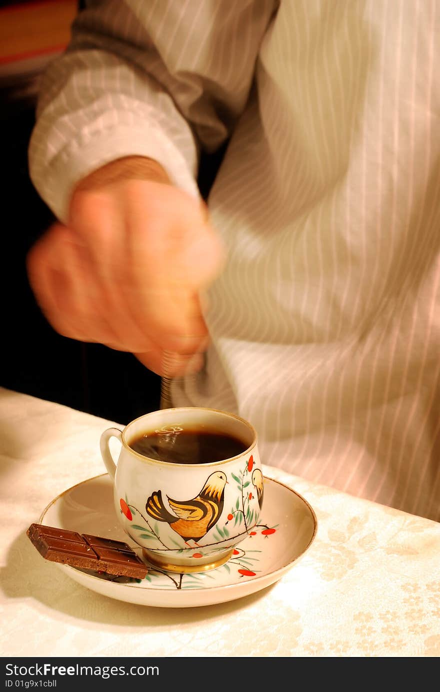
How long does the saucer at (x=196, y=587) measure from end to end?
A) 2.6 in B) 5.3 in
B)

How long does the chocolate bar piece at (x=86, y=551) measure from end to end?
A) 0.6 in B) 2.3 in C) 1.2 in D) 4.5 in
B)

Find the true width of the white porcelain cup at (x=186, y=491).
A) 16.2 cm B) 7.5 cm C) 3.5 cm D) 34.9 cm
B)

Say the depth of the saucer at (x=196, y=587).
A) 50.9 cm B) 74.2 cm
A)

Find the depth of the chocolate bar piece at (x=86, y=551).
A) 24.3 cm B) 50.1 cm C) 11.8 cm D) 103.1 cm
B)

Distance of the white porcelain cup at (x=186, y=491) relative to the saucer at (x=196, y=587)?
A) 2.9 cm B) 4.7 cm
B)

